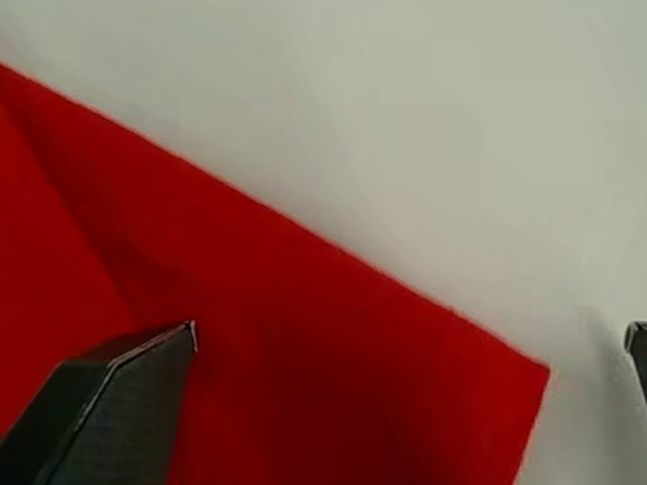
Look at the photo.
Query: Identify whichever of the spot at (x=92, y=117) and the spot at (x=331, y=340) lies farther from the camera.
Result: the spot at (x=92, y=117)
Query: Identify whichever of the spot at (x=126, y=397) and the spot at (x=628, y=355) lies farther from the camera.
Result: the spot at (x=628, y=355)
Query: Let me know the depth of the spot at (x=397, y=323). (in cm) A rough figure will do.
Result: about 10 centimetres
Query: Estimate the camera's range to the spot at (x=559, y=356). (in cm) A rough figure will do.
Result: about 10 centimetres
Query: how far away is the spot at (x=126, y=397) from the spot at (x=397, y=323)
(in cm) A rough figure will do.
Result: about 5 centimetres
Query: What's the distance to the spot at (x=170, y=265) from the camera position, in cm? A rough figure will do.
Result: about 11 centimetres
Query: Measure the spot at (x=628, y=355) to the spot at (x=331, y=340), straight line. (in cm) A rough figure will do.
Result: about 5 centimetres
